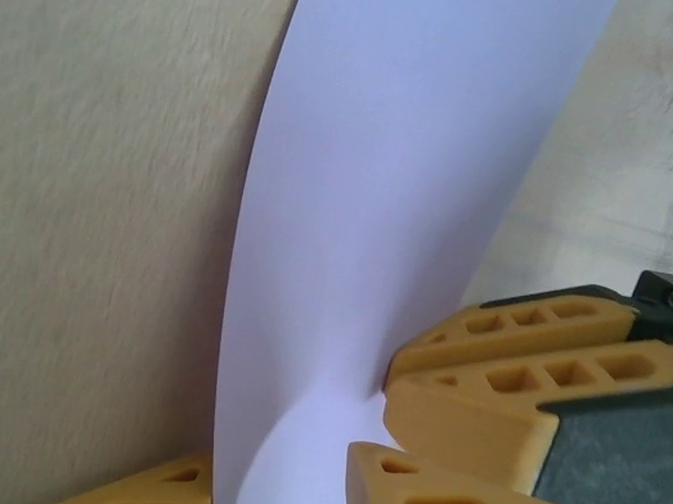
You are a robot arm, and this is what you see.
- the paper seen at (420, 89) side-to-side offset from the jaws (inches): right by 1.1
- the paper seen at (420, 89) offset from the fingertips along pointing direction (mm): 40
